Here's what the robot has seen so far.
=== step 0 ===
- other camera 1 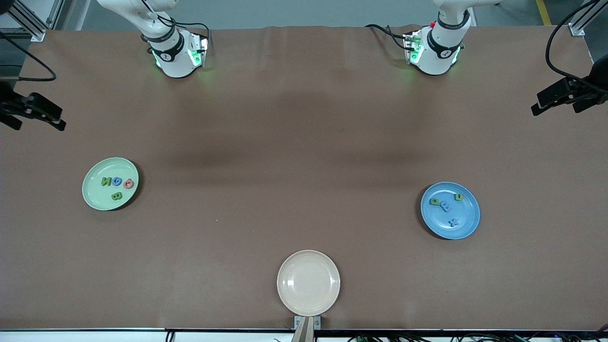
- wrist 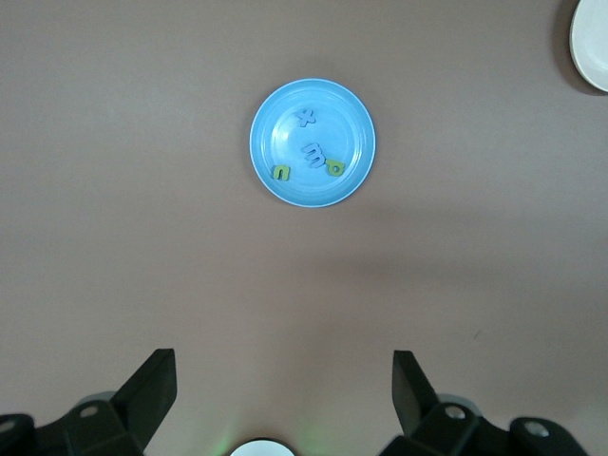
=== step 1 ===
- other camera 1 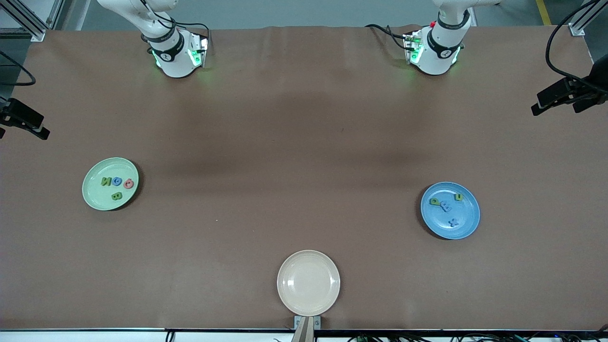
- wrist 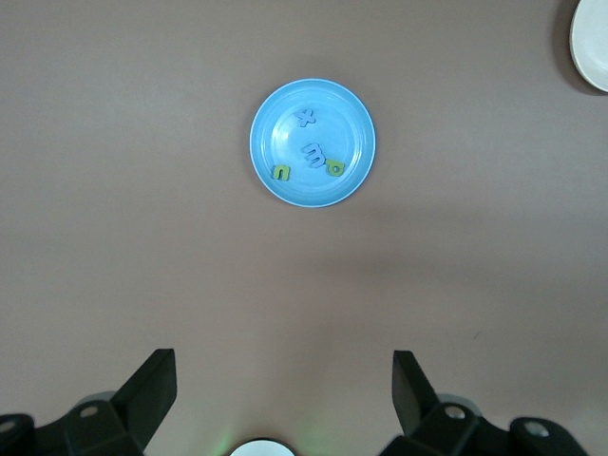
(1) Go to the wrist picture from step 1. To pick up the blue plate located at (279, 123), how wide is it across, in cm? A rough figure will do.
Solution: About 20 cm.
